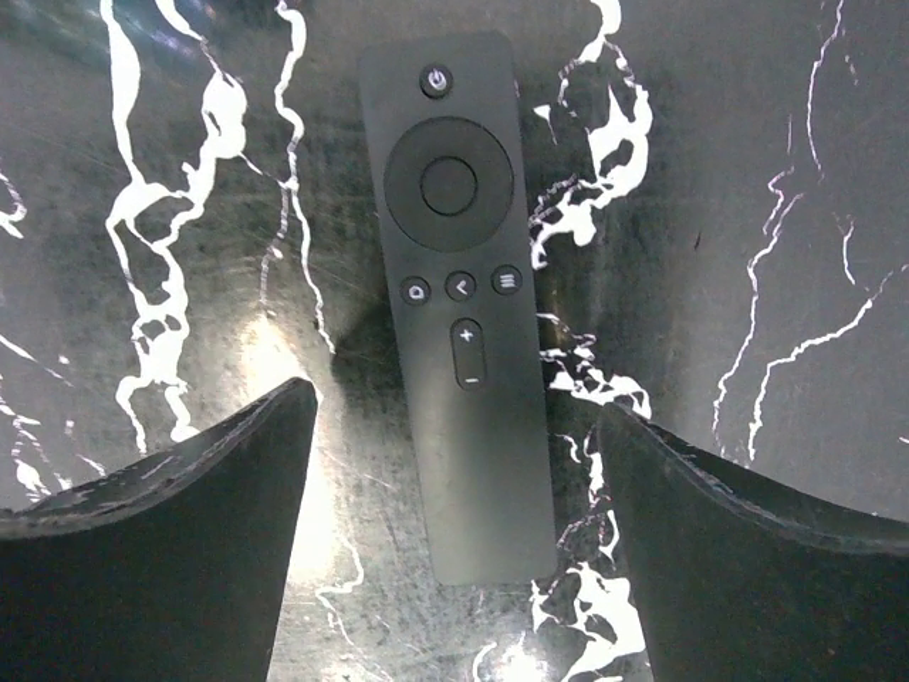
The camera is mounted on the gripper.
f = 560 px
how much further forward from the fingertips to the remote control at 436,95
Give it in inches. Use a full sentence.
Along where the gripper points, the separation between its tips and the remote control at 436,95 is 2.0 in.
